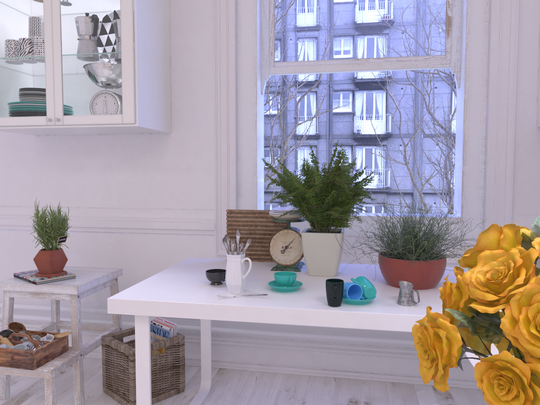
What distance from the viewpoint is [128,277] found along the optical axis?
8.53ft

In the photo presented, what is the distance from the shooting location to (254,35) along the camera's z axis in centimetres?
242

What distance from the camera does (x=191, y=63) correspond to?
2.46m

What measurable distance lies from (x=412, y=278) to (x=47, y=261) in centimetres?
157

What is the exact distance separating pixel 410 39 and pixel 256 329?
5.53 ft

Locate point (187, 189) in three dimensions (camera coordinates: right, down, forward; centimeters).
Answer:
(-44, -7, 250)

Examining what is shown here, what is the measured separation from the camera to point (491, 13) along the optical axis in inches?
85.9

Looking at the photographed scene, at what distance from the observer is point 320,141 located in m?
5.67

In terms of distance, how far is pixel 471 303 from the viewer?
46cm

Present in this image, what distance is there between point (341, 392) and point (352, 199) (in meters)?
0.97

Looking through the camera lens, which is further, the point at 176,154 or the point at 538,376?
the point at 176,154

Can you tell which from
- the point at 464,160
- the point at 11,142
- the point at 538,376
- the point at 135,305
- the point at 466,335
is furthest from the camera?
the point at 11,142

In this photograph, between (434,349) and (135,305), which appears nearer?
(434,349)

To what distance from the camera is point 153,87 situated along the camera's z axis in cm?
228

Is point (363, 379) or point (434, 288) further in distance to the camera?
point (363, 379)

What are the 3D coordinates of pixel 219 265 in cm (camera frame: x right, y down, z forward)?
(-22, 28, 205)

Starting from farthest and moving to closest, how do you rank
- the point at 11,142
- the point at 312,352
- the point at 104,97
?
the point at 11,142, the point at 312,352, the point at 104,97

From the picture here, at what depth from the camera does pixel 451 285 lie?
50 centimetres

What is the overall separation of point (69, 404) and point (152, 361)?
413mm

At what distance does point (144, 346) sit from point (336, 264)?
758 mm

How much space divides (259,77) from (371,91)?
3.35 metres

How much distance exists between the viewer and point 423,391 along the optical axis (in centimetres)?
219

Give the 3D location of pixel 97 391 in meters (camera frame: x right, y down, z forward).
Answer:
(-0.81, 0.89, 2.20)
